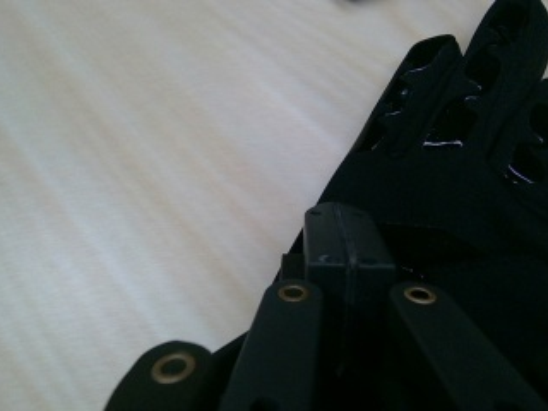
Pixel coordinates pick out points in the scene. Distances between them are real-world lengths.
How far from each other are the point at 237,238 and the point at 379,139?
0.055 meters

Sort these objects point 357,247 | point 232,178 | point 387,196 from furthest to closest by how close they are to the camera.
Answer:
point 232,178
point 387,196
point 357,247

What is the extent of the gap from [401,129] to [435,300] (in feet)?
0.216

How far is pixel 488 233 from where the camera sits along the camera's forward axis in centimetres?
9.8

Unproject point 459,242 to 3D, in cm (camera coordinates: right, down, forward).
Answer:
(5.0, 1.0, 9.7)

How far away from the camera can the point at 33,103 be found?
0.146 m

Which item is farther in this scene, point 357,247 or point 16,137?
point 16,137

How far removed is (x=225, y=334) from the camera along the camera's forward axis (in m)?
0.111

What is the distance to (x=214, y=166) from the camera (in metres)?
0.130

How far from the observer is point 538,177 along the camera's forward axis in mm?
104

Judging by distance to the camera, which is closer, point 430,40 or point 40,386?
point 40,386

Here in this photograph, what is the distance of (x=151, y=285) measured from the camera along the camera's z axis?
4.65 inches

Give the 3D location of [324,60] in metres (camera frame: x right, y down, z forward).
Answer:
(0.020, -0.056, 0.142)

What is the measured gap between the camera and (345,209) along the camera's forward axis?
0.096 m

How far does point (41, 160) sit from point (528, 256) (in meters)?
0.158

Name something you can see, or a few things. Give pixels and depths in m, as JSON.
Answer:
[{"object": "black glove", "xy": [483, 161], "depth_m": 0.107}]

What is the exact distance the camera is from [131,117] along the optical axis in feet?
0.459

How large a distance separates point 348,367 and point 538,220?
0.224 feet
